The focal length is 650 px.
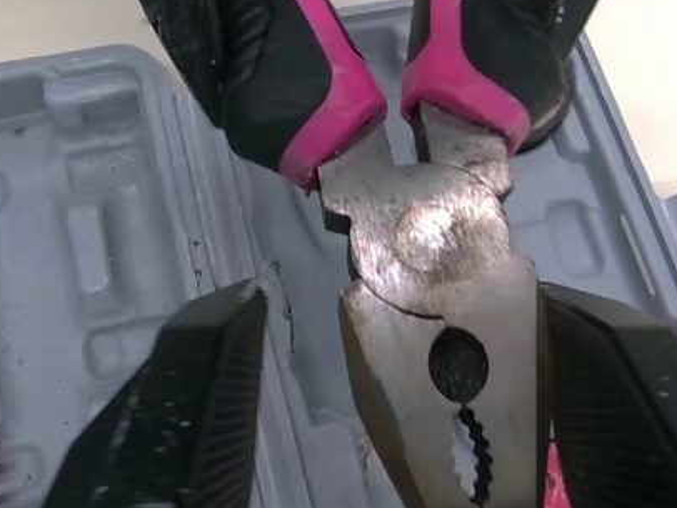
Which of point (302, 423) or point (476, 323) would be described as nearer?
point (476, 323)

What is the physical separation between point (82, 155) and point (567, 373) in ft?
0.48

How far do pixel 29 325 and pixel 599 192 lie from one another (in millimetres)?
166

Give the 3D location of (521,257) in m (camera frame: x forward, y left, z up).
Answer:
(0.084, -0.024, -0.001)

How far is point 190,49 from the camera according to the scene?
0.265 feet

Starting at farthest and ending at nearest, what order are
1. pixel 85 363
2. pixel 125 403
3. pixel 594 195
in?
pixel 594 195 > pixel 85 363 > pixel 125 403

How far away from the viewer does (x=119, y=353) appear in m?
0.17

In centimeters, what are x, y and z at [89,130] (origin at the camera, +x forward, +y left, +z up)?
(18.6, 7.1, 3.5)

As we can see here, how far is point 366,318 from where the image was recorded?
83 mm

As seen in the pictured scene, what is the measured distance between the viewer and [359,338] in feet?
0.27

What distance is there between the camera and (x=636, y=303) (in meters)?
0.19

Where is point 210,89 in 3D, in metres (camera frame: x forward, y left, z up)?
(0.085, 0.017, 0.021)

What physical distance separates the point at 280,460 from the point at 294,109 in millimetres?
102

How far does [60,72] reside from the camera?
179 mm

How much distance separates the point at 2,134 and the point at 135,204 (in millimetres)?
44

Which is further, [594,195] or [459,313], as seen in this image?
[594,195]

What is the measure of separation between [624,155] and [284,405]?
12.6cm

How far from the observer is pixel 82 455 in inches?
2.64

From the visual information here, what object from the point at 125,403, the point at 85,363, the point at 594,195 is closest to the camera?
the point at 125,403

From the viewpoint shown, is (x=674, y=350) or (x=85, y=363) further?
(x=85, y=363)

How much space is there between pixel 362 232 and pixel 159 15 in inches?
1.42

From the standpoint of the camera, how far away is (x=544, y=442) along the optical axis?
8.3cm

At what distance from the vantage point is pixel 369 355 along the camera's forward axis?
83mm
